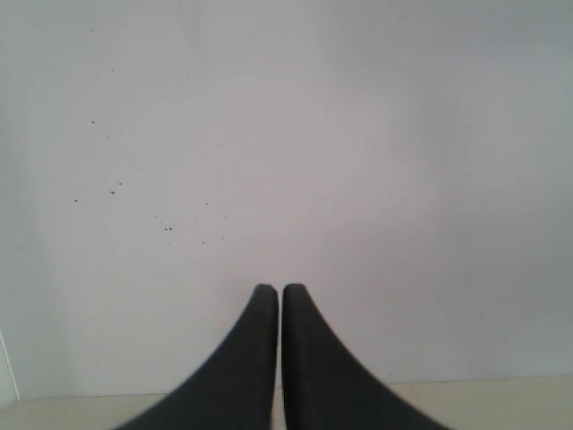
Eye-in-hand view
Question: Distance of the spot at pixel column 200, row 170 from camera < 0.5 meters?
Answer: No.

Question: How far is the spot at pixel column 226, row 58 away from the white wall near column 313, row 134? Answer in metres.
Answer: 0.158

Question: What's the depth of the spot at pixel column 203, row 189 in this frame? Answer in metres.
Answer: 0.664

Question: For the log: distance between the spot at pixel column 200, row 170 and the spot at pixel column 427, row 327? Answer in metres.
Answer: 0.407

Question: What's the z-distance of the white wall near column 313, row 134 from the camera? Answer in metres.
Answer: 0.608

Question: Report the point-to-point distance between the spot at pixel column 203, row 189 and the spot at pixel column 310, row 20. Answer in metres.
Answer: 0.282

